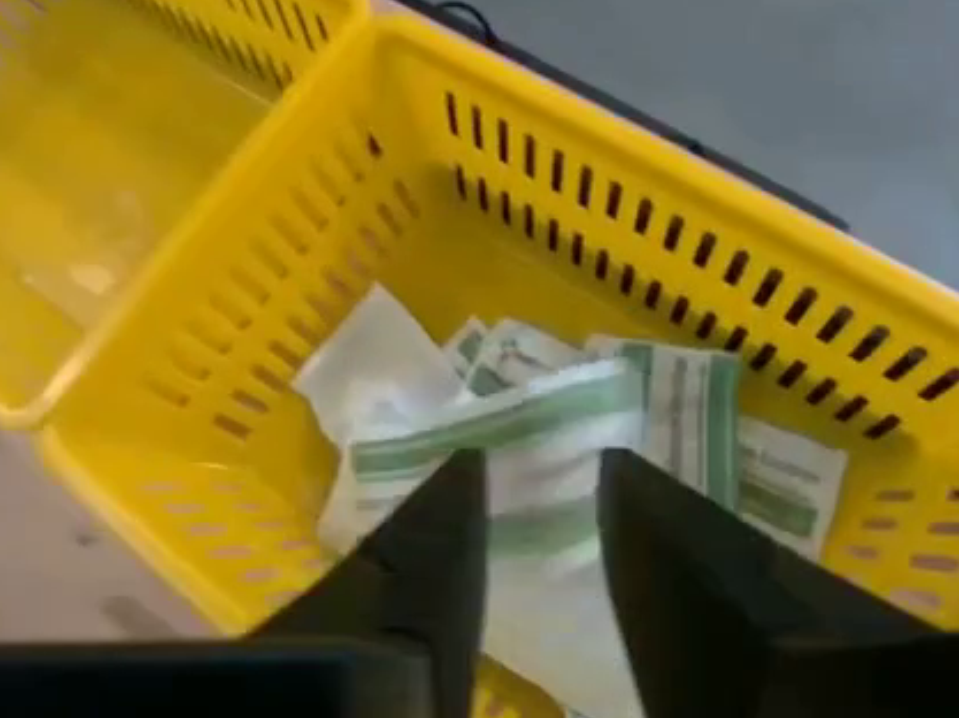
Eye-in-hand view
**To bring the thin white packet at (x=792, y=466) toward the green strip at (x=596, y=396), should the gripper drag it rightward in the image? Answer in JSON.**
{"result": "no"}

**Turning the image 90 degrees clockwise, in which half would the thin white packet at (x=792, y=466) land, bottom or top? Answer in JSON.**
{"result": "bottom"}

